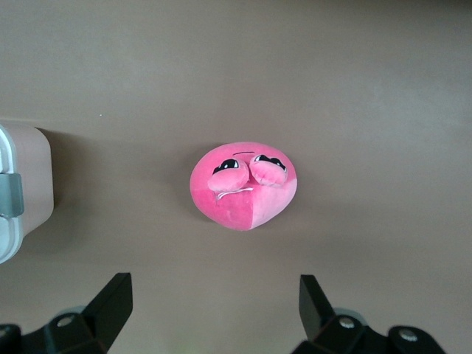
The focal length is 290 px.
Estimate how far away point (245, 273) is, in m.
0.615
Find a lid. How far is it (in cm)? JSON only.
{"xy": [12, 206], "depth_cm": 41.3}
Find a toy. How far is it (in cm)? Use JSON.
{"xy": [243, 182], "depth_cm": 38.9}
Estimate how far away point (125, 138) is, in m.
0.554
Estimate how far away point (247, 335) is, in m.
0.644
